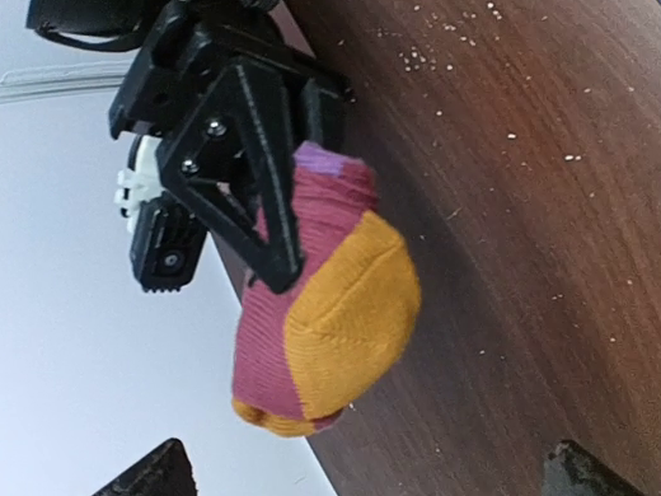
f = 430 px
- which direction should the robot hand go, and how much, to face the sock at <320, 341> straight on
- 1.4 cm to the left, 1.1 cm up
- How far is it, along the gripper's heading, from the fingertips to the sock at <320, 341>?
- 3.8 cm
